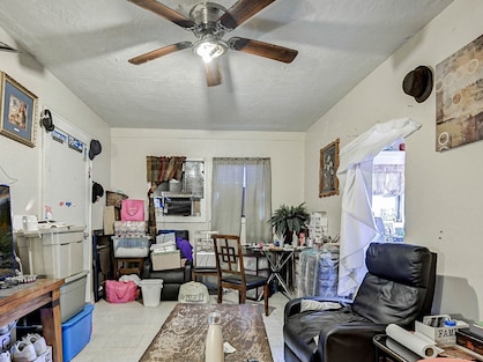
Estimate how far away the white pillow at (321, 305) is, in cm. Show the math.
Edge pixels: (300, 305), (342, 305)
Real size ≈ 33.3 cm
Size in pixels = 342 - 300 = 42 px
Focal length ≈ 300 px
Distance = focal length * real size / size in pixels = 300 * 33.3 / 42 = 237.9 cm
